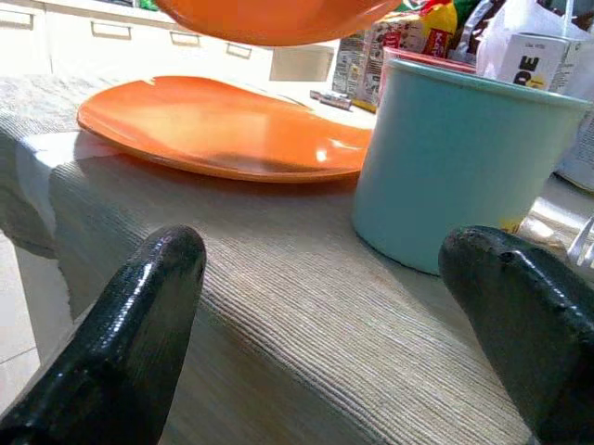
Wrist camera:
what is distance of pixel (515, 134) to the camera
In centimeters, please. Close to 13.3 centimeters.
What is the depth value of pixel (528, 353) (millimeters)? About 69 millimeters.
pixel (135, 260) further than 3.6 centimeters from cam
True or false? true
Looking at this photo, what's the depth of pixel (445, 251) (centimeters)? It's roughly 9.8 centimeters from the lens.
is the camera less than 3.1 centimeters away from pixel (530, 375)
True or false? false
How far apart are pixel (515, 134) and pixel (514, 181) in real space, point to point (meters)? 0.019 meters or so.
